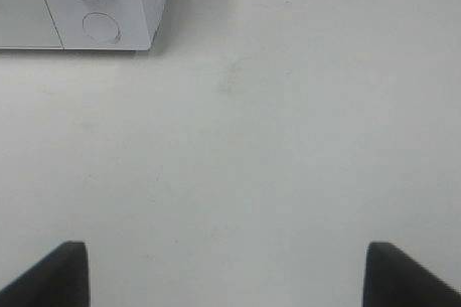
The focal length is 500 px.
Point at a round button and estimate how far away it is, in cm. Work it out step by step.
Pixel: (101, 26)
Endpoints: (83, 27), (118, 27)
Size in the image = 118 − 83 = 35 px
Actual size ≈ 3.6 cm
Depth = focal length × actual size / size in the image = 500 × 3.6 / 35 = 51.4 cm
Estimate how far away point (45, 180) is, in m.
0.44
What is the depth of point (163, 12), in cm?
59.0
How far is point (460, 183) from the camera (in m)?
0.42
